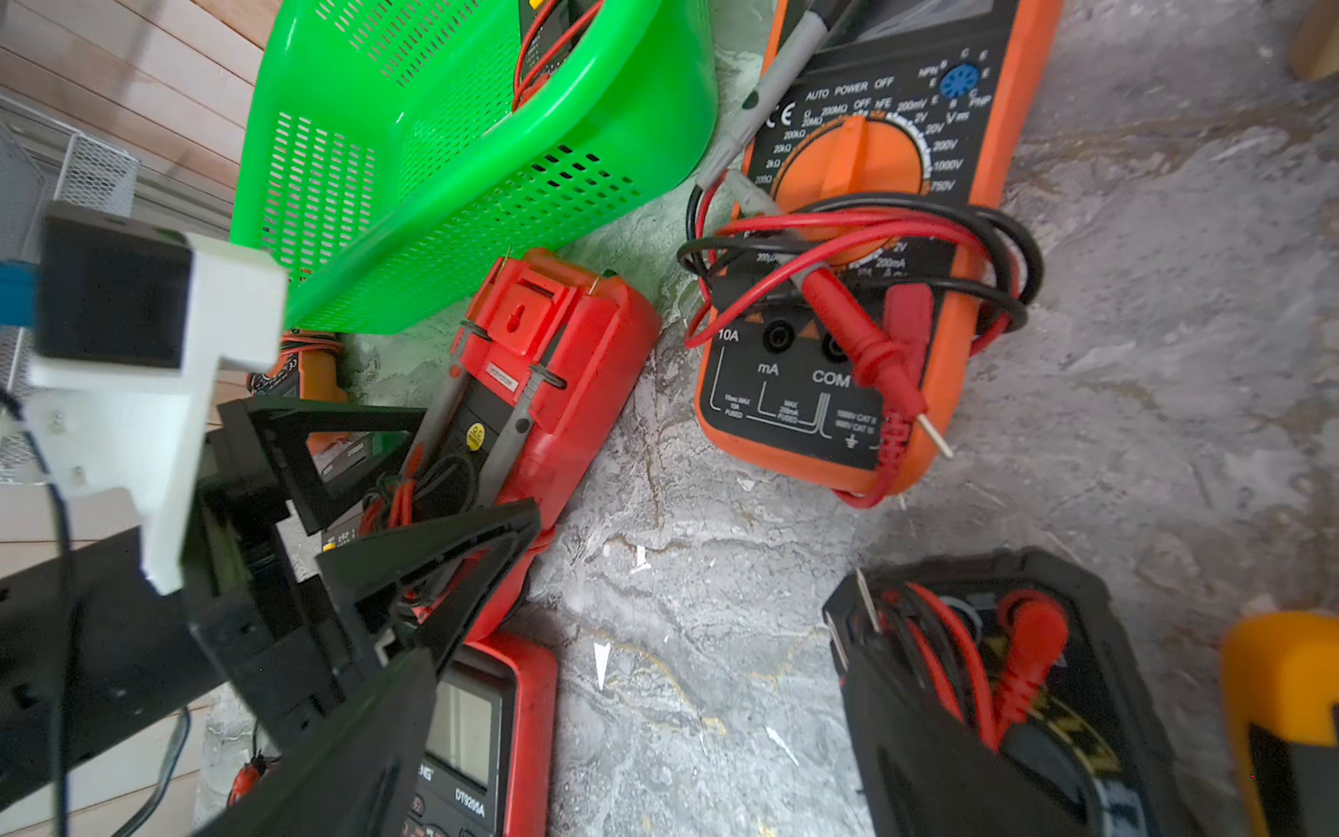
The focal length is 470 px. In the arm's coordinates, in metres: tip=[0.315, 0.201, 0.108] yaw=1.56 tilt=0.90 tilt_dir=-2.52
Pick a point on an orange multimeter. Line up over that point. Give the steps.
Orange multimeter: pixel (870, 153)
Spot straight below the gripper: (803, 612)
Offset right in the image ≈ 0.044 m
Offset up in the image ≈ 0.129 m
Image right, in the arm's axes = (cos(yaw), sin(yaw)) = (cos(1.56), sin(1.56)) = (0.011, 1.000)
Image up, in the arm's axes = (-sin(yaw), cos(yaw)) = (-1.000, 0.011)
Move = offset right · image right + offset up · image up = 0.044 · (0.011, 1.000) + 0.129 · (-1.000, 0.011) = (-0.129, 0.045) m
New position = tip + move = (0.315, 0.201) + (-0.129, 0.045) = (0.186, 0.246) m
Length of the move = √((-0.129)² + 0.045²) = 0.137 m
Already lined up (within 0.02 m)? 0.137 ≥ 0.02, so no
